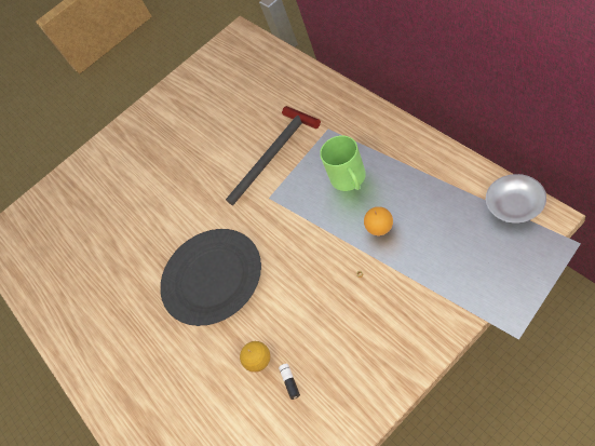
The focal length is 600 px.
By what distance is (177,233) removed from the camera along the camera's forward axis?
1.51 metres

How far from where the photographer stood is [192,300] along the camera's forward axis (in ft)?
4.56

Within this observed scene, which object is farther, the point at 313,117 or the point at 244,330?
the point at 313,117

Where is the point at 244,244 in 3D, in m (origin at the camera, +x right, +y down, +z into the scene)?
(-0.123, 0.050, 1.420)

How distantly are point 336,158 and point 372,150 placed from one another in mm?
93

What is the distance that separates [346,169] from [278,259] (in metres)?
0.26

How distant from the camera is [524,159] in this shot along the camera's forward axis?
1.66m

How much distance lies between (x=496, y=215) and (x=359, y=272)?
314mm

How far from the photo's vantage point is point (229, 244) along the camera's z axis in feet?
4.72

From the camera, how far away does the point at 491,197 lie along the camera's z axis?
1.30 m

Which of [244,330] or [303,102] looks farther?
[303,102]

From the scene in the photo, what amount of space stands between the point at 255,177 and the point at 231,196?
0.08 m

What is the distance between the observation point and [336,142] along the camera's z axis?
1.41 meters

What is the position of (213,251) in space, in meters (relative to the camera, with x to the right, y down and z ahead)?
(-0.200, 0.067, 1.448)

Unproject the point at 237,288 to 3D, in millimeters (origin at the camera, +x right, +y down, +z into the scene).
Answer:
(-136, 149, 1373)

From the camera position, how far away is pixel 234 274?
139.5 cm

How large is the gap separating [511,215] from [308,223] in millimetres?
454

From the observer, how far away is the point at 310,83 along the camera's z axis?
1659 millimetres

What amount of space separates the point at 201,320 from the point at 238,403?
0.688 ft

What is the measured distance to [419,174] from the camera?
140.0 centimetres
